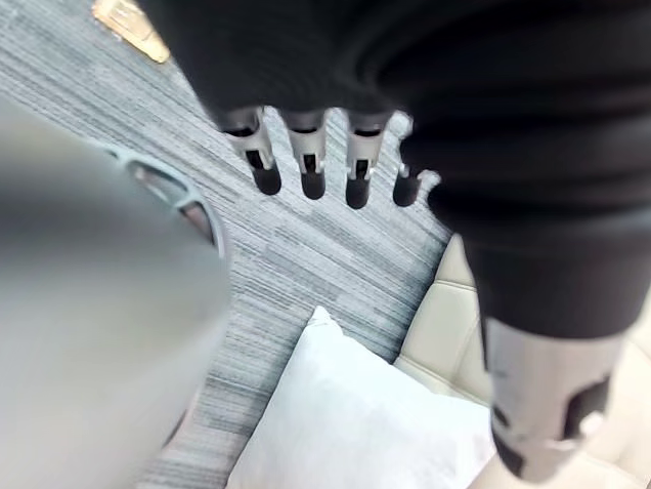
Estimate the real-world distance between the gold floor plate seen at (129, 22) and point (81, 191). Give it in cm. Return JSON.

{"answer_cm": 49.3}

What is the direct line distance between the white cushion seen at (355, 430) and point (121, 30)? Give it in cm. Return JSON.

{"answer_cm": 69.4}

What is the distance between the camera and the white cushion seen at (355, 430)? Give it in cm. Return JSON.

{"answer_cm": 47.2}

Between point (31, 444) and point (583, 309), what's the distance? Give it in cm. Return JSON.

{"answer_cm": 15.9}

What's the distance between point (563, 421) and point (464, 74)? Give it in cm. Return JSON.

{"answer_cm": 9.4}

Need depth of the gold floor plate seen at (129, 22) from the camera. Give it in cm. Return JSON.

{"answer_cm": 47.3}

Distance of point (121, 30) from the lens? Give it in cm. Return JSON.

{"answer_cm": 46.9}

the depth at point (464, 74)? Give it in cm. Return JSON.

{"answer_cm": 5.5}

